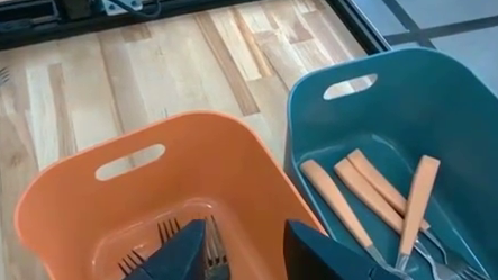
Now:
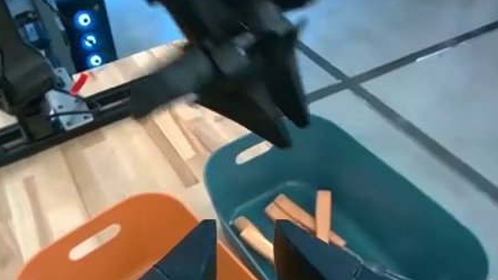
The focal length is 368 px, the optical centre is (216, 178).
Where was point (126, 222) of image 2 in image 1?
[173, 143]
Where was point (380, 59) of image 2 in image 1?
[460, 14]
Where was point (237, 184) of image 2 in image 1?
[314, 125]
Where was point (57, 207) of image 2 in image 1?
[85, 107]
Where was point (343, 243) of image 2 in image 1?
[427, 226]
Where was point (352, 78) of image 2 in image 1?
[422, 30]
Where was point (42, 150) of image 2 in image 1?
[76, 34]
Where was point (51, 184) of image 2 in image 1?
[81, 78]
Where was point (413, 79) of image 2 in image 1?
[491, 45]
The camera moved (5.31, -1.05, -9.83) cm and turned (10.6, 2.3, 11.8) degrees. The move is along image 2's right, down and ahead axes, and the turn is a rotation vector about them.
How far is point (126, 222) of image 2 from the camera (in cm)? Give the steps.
In image 1: (173, 143)
Lens distortion: small
Corrected for the turn = (173, 143) rotated by (-10.6, -2.3, -11.8) degrees = (159, 222)
Shift in x = 159 - 126 = 33 px
Pixels from centre = 159 - 216 = -57 px
Depth = (focal length · move right - pixels from centre · move ahead) / shift = (368 · 5.31 - (-57) · (-9.83)) / 33 = (1954.08 - 560.31) / 33 = 1393.77 / 33 = 42.2 cm
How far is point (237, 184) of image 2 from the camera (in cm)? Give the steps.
In image 1: (314, 125)
Lens distortion: small
Corrected for the turn = (314, 125) rotated by (-10.6, -2.3, -11.8) degrees = (291, 176)
Shift in x = 291 - 237 = 54 px
Pixels from centre = 291 - 216 = 75 px
Depth = (focal length · move right - pixels from centre · move ahead) / shift = (368 · 5.31 - 75 · (-9.83)) / 54 = (1954.08 - (-737.25)) / 54 = 2691.33 / 54 = 49.8 cm
